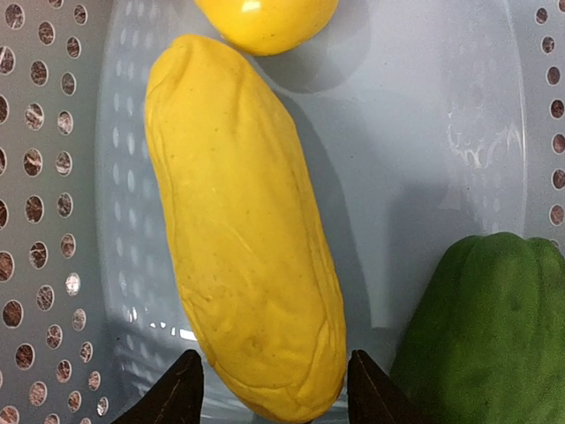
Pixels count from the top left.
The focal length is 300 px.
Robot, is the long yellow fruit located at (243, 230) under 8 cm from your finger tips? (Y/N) Y
